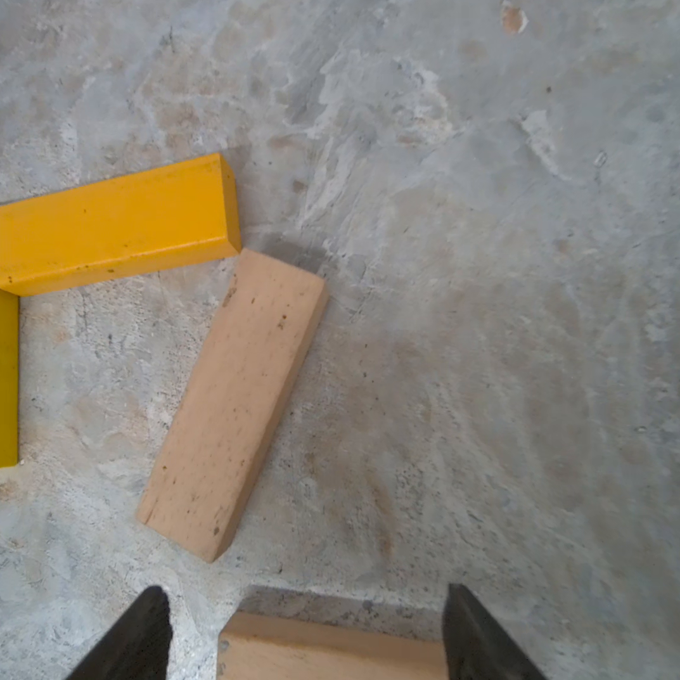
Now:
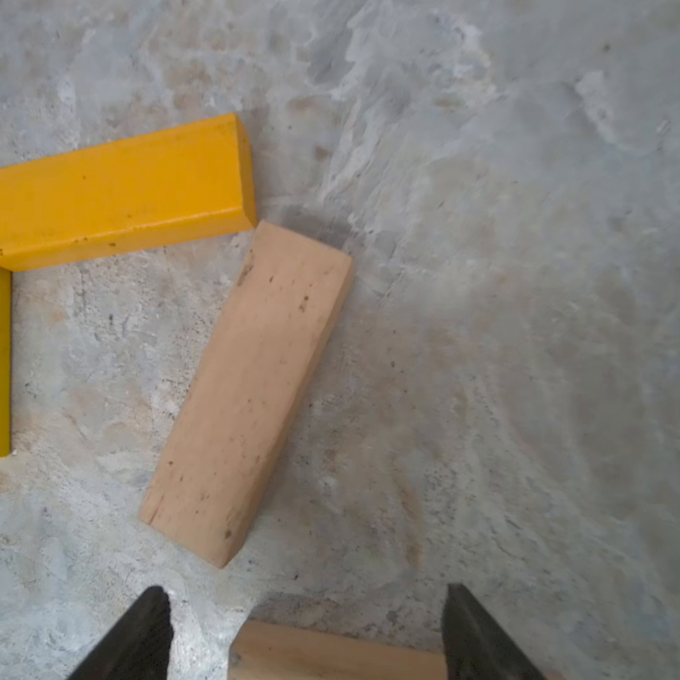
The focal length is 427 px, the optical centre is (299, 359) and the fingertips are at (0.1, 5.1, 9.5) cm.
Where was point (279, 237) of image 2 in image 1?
[259, 263]
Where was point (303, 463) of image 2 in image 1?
[285, 466]
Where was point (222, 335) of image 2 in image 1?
[210, 351]
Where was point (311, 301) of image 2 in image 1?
[288, 320]
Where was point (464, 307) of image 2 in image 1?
[427, 321]
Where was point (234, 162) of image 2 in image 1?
[220, 197]
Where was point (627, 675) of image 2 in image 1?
[579, 653]
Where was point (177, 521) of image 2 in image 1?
[171, 520]
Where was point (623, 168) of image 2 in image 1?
[565, 196]
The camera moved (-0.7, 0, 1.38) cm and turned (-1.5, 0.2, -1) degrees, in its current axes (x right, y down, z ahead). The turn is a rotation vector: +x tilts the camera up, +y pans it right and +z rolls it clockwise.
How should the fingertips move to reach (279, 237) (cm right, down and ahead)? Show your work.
Same point in image 1: (259, 263)
Lens distortion: small
Without the rotation = (259, 263) rotated by (1.5, -0.2, 1) degrees = (259, 250)
Parallax in x = 259 - 279 = -20 px
Pixels from centre = 259 - 299 = -40 px
Depth = (focal length · move right - pixels from centre · move ahead) / parallax = (427 · (-0.7) - (-40) · 1.38) / (-20) = (-298.9 - (-55.2)) / (-20) = -243.7 / (-20) = 12.2 cm
Right of the camera ≈ -0.6 cm
Down from the camera ≈ -3.2 cm
From the fingertips = (right, down, depth) - fingertips = (-0.6, -3.2, 12.2) - (0.1, 5.1, 9.5) = (-0.7, -8.3, 2.7) cm
Between the fingers? no
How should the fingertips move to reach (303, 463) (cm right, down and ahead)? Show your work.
Same point in image 1: (285, 466)
Lens distortion: small
Without the rotation = (285, 466) rotated by (1.5, -0.2, 1) degrees = (282, 454)
Parallax in x = 282 - 303 = -21 px
Pixels from centre = 282 - 299 = -17 px
Depth = (focal length · move right - pixels from centre · move ahead) / parallax = (427 · (-0.7) - (-17) · 1.38) / (-21) = (-298.9 - (-23.46)) / (-21) = -275.44 / (-21) = 13.1 cm
Right of the camera ≈ 0.1 cm
Down from the camera ≈ 3.0 cm
From the fingertips = (right, down, depth) - fingertips = (0.1, 3.0, 13.1) - (0.1, 5.1, 9.5) = (0.0, -2.1, 3.6) cm
Between the fingers? no
